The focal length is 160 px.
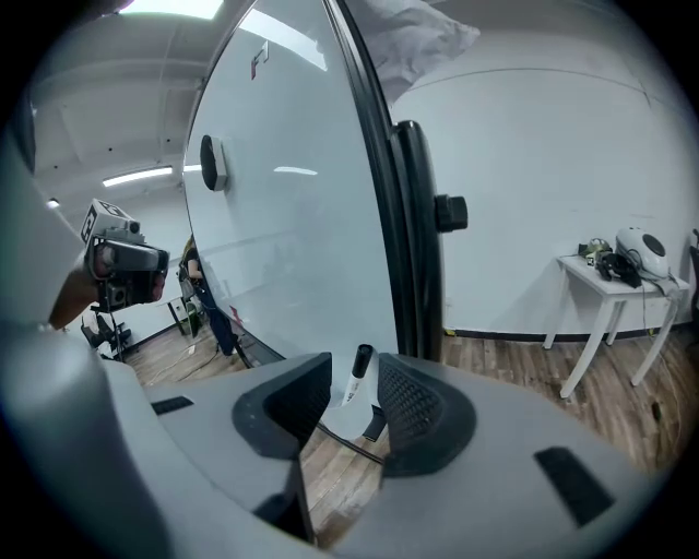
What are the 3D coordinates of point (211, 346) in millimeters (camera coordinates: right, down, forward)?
(-2188, 1100, 1988)

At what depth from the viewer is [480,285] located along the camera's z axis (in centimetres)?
100.9

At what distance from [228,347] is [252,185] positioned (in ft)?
6.995

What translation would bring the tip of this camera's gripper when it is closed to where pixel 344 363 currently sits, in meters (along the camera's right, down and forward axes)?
(-0.003, 0.070, 0.110)

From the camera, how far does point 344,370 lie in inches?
8.86

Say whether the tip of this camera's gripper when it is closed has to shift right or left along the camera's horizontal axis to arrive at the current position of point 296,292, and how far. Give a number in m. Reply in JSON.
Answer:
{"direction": "left", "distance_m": 0.070}

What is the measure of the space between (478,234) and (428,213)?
1146mm

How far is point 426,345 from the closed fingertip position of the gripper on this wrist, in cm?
6.9

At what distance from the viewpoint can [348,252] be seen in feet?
0.481

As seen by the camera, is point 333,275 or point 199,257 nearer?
point 333,275

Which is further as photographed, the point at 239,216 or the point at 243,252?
the point at 243,252

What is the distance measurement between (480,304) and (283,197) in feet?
4.614

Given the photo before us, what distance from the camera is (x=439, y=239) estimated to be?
0.310ft

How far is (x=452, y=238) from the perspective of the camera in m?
1.006

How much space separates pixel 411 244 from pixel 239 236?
32.0cm

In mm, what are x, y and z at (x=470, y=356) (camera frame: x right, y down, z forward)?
(970, 661, 1102)

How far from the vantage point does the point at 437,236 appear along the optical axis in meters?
0.092

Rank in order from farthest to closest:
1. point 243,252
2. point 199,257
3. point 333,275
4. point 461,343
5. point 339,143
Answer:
1. point 461,343
2. point 199,257
3. point 243,252
4. point 333,275
5. point 339,143

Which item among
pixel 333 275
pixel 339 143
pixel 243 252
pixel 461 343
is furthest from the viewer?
pixel 461 343

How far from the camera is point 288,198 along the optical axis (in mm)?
168

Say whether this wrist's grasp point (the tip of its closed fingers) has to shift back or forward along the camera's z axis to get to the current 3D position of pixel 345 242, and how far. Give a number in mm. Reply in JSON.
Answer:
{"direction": "forward", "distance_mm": 38}

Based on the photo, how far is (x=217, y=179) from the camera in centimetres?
23.4

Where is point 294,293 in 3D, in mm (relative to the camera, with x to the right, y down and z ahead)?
(-82, 24, 225)

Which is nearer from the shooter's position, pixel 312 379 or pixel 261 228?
pixel 312 379

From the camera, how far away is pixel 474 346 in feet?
3.769

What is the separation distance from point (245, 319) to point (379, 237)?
1.771 ft

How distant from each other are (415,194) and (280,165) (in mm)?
160
